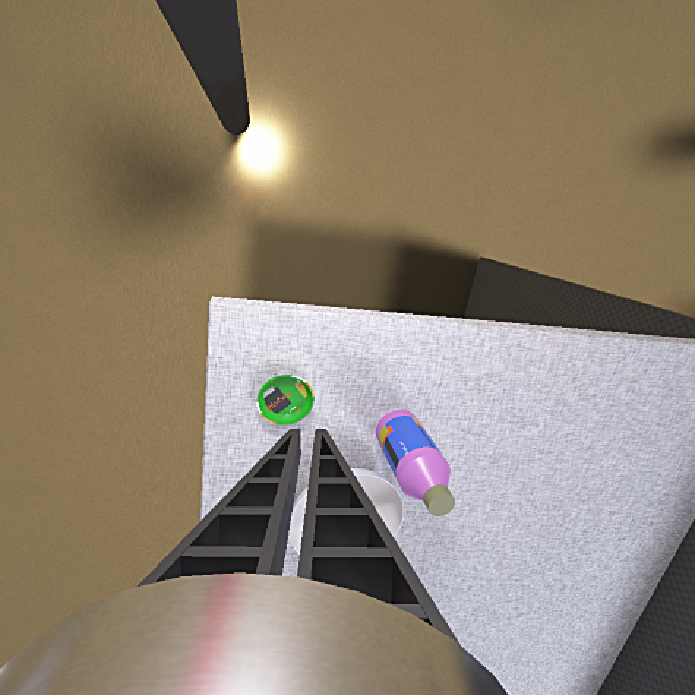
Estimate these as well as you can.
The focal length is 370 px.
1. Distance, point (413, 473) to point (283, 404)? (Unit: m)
0.173
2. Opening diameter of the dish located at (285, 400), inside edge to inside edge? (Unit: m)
0.065
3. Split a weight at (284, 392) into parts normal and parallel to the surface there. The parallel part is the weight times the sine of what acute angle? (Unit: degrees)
0
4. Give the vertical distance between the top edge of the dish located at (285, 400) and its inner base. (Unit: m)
0.011
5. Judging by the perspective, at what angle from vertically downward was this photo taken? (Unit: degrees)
26
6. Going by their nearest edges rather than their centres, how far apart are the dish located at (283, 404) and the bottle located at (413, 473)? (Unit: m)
0.101
